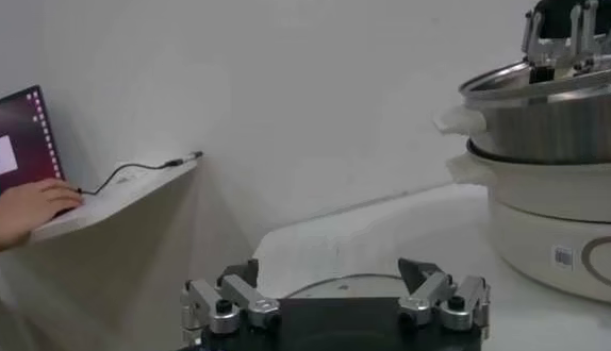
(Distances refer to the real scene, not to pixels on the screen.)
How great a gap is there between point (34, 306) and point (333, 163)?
0.916m

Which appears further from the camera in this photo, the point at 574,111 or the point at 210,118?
the point at 210,118

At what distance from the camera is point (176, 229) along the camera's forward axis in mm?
839

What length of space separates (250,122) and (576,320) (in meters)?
0.622

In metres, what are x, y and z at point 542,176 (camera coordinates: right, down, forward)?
(0.209, 0.001, 0.303)

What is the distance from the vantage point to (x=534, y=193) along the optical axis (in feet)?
1.044

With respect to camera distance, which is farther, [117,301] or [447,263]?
[117,301]

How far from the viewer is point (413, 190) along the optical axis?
744mm

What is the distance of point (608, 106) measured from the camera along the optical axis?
0.252m

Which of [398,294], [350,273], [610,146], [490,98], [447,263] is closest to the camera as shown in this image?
[610,146]

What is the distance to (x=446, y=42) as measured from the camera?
2.168 feet

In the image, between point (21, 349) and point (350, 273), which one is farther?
point (21, 349)

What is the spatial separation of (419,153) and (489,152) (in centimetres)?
36.7

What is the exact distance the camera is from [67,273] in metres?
0.913

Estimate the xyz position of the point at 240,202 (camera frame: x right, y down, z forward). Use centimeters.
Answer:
(-14.9, 6.2, 80.1)

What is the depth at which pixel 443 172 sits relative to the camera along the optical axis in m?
0.727

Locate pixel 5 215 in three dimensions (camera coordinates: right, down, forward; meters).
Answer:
(-0.433, 0.058, 0.506)

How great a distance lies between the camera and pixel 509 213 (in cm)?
35.9

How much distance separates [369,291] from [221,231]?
0.470m

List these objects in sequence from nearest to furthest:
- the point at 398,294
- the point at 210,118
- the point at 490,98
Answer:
the point at 490,98
the point at 398,294
the point at 210,118

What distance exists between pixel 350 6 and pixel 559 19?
407mm

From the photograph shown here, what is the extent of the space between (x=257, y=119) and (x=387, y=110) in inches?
10.74

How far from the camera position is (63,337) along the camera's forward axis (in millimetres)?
969
